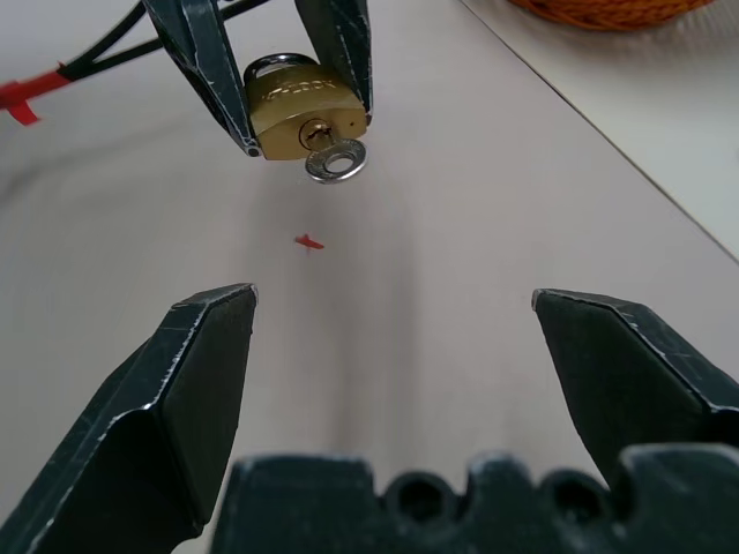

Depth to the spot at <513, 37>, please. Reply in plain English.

About 14.3 inches from the camera.

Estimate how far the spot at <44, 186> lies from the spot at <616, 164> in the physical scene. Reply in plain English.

The distance is about 14.0 inches.

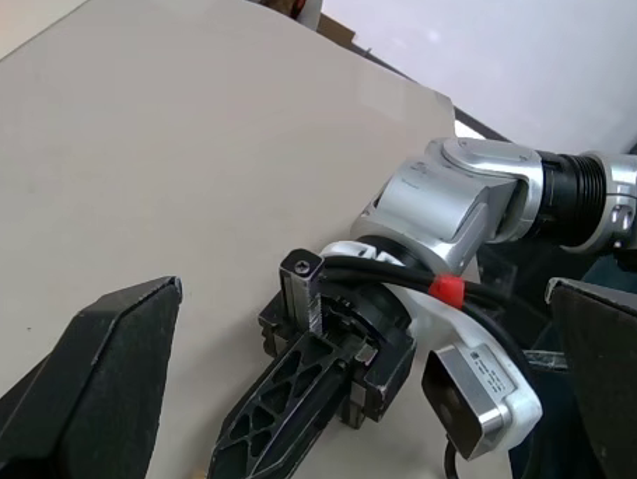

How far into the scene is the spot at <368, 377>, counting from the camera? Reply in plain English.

Around 8.6 inches.

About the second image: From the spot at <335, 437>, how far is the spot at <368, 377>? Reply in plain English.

It comes to 2.8 inches.

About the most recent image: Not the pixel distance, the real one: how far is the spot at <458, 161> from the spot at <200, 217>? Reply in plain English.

6.4 inches

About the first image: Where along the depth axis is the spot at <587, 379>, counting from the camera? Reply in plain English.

3.2 inches from the camera.

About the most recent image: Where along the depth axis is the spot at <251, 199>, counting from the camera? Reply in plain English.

Looks like 15.3 inches.

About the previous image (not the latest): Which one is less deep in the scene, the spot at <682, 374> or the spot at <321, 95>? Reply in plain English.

The spot at <682, 374> is the nearer one.

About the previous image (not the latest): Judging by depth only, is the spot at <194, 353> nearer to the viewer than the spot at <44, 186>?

Yes.

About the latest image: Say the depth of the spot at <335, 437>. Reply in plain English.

About 10.7 inches from the camera.

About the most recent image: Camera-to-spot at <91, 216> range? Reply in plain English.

12.5 inches.

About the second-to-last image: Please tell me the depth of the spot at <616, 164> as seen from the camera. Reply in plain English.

Around 12.0 inches.

